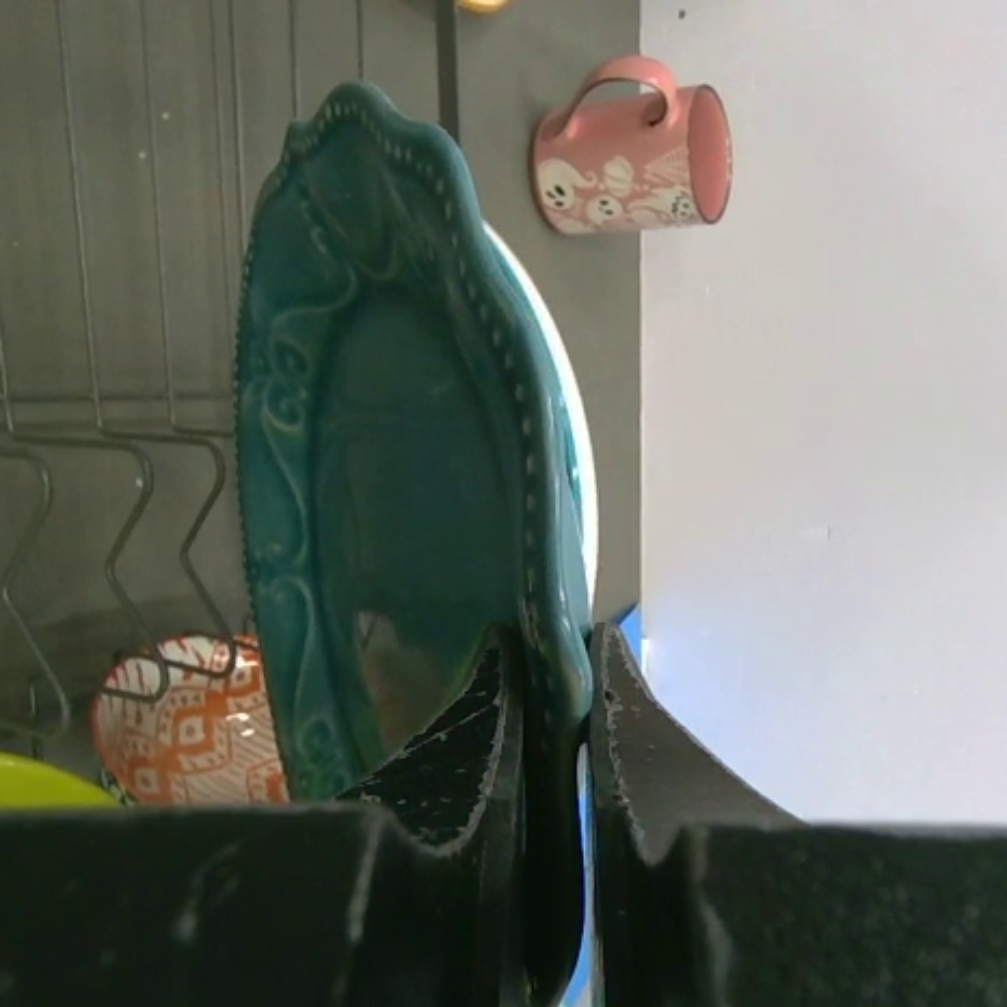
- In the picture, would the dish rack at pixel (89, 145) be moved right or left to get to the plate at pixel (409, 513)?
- right
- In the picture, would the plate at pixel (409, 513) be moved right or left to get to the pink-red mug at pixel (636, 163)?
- right
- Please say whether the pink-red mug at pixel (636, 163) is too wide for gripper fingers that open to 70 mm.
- yes
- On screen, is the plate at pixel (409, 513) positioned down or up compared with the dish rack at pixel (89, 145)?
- down
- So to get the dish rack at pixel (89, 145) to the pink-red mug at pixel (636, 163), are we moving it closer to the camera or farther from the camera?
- farther
